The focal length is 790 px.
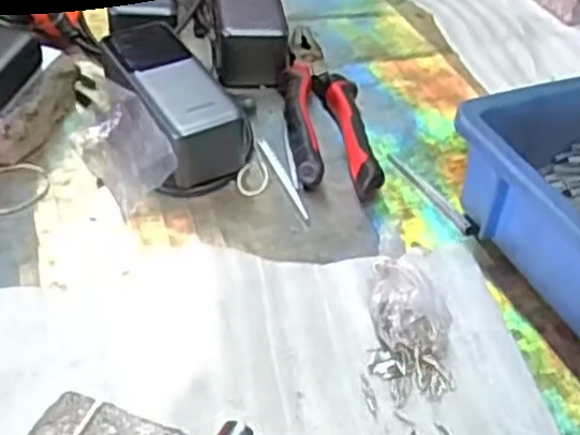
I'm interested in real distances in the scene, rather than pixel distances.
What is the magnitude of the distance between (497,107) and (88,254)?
0.899 ft

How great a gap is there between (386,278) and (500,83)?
10.46 inches

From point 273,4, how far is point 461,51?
0.169m

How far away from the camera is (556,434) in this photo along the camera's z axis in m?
0.412

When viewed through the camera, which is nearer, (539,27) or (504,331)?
(504,331)

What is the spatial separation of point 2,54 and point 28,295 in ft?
0.563

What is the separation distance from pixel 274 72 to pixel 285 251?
192 millimetres

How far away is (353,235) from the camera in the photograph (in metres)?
0.519

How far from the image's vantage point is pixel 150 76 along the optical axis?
546 mm

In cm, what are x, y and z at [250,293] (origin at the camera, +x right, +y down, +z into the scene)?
(-2.2, 4.3, 44.8)

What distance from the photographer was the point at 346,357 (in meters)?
0.443

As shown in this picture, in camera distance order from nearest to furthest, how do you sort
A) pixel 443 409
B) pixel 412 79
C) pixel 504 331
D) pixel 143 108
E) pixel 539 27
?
pixel 443 409, pixel 504 331, pixel 143 108, pixel 412 79, pixel 539 27

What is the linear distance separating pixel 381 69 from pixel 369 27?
70mm

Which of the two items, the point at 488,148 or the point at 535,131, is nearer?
the point at 488,148

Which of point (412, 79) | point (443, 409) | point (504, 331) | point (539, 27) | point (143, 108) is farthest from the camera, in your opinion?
point (539, 27)

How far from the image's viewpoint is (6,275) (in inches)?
18.60

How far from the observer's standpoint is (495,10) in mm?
754

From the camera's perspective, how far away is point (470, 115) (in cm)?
49.0

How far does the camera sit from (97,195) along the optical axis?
0.528 meters

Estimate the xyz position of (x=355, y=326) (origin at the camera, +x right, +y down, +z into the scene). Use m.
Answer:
(0.038, 0.064, 0.458)

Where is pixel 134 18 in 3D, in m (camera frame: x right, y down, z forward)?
(-0.122, -0.156, 0.620)

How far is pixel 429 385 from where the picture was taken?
1.423ft
